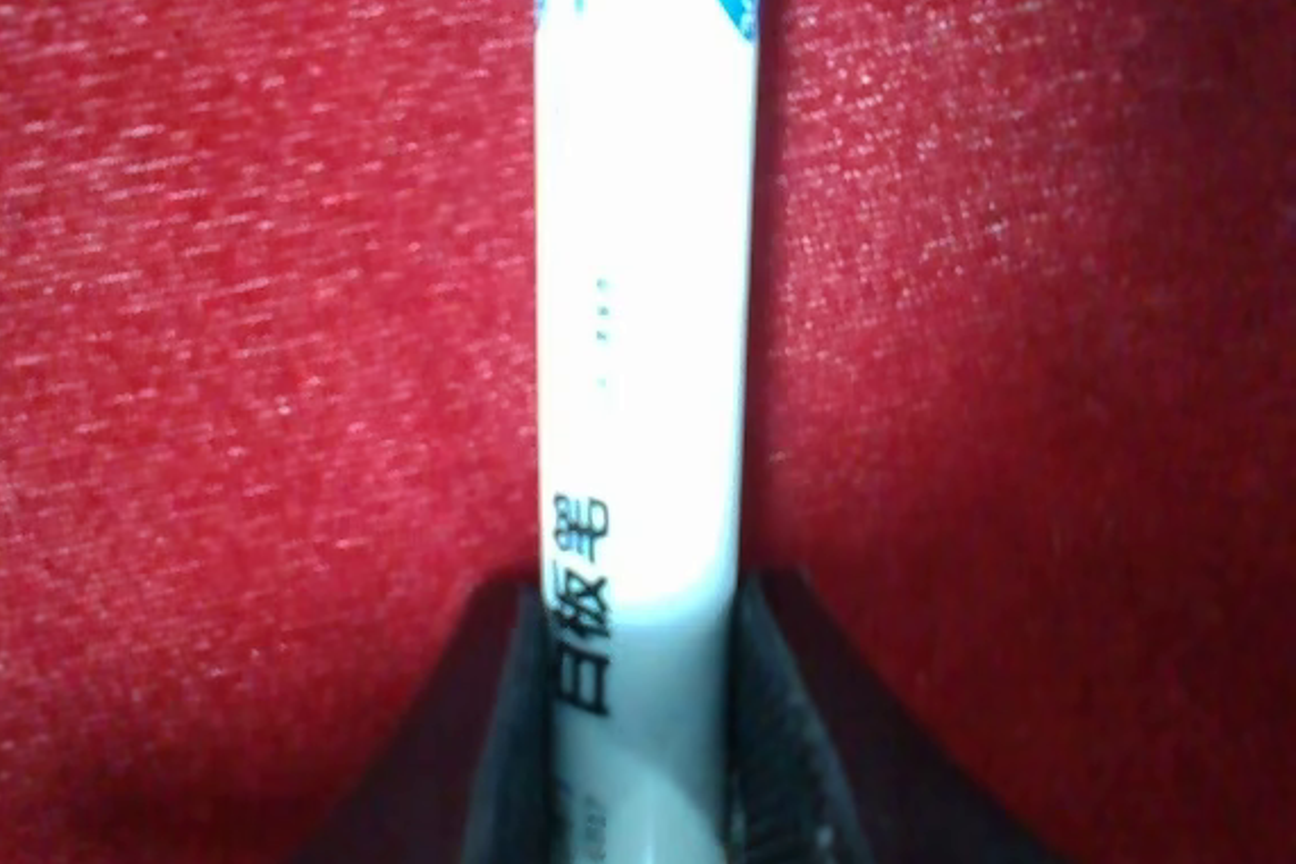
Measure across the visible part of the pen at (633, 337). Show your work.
Physical size ≈ 1.5 cm
Edge pixels: (539, 337), (745, 337)
Size in the image = 745 - 539 = 206 px
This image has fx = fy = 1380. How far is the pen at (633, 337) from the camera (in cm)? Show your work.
Depth = focal length * physical size / size in the image = 1380 * 1.5 / 206 = 10.0 cm
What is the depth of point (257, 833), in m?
0.115
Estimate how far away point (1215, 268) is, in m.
0.111
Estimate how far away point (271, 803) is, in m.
0.115
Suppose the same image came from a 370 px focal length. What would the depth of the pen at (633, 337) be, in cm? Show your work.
Depth = focal length * physical size / size in the image = 370 * 1.5 / 206 = 2.7 cm
